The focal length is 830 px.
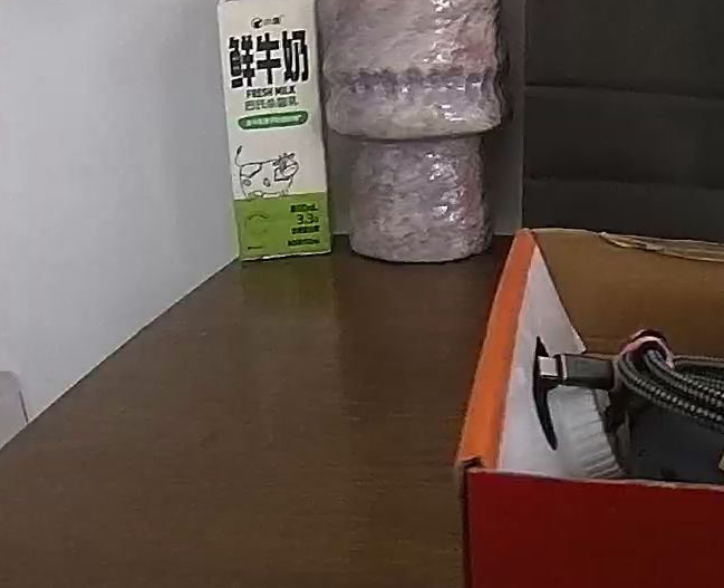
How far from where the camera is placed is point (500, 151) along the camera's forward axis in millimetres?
617

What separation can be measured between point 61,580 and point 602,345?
0.893 ft

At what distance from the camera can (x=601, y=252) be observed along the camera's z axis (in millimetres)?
388

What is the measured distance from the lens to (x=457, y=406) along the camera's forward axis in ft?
1.255

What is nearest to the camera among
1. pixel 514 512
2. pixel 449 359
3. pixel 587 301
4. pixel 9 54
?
pixel 514 512

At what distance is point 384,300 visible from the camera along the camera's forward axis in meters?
0.531

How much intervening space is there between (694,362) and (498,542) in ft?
0.484

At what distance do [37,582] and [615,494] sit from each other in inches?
8.41

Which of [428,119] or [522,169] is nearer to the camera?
[428,119]

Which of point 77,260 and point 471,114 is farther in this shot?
point 77,260

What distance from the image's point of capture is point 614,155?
542 millimetres

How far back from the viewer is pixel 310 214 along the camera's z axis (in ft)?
2.090

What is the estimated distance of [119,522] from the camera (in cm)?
31.2

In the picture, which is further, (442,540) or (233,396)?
(233,396)

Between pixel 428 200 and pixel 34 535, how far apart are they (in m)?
0.373

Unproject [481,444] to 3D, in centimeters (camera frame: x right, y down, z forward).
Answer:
(2.9, 3.6, 19.9)

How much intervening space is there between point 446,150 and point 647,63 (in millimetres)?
152

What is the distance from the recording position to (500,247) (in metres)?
0.625

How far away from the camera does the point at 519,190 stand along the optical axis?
0.623 m

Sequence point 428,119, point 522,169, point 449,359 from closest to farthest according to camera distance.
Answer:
point 449,359, point 428,119, point 522,169

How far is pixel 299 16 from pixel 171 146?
0.217 meters

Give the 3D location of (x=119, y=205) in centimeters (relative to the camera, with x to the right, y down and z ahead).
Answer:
(-23.5, -9.2, 79.0)

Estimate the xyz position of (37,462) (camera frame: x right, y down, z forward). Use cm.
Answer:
(-15.4, 7.3, 36.6)
